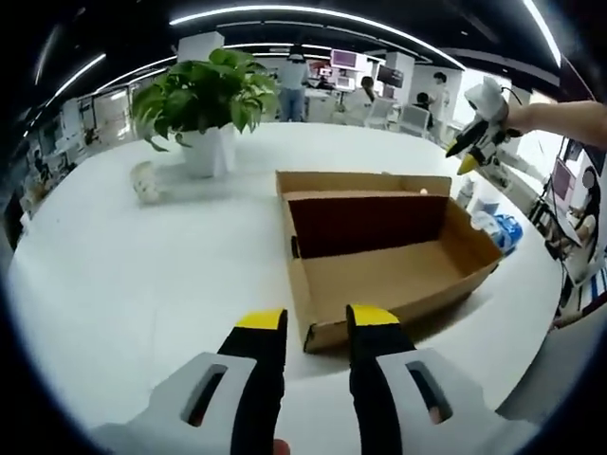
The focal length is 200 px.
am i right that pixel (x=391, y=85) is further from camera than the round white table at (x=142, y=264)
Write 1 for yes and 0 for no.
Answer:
1
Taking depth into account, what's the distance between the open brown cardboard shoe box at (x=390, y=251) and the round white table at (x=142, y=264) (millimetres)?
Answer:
403 mm
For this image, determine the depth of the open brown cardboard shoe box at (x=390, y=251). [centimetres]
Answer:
30.5 cm
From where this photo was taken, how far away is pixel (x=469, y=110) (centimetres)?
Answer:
348.1 cm
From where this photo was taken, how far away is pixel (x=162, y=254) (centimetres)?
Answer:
25.2 cm
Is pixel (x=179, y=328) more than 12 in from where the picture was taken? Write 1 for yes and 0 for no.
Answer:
0
